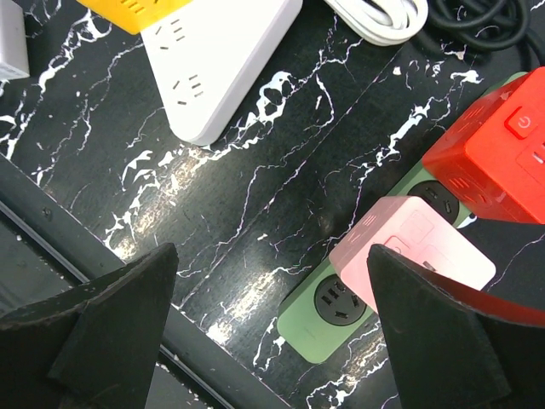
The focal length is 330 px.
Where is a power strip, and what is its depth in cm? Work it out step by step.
Pixel: (209, 50)
Opposite edges: (162, 19), (255, 78)
Size in pixels = sqrt((255 - 162)^2 + (78 - 19)^2) = 110 px
Real size: about 7.7 cm
Distance = focal length * real size / size in pixels = 330 * 7.7 / 110 = 23.1 cm
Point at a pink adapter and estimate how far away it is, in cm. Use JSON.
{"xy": [404, 223], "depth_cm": 16.9}
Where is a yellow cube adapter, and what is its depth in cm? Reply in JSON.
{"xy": [131, 16], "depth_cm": 22.1}
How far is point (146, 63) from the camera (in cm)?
26.9
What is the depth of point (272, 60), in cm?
26.3
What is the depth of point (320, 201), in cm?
26.2
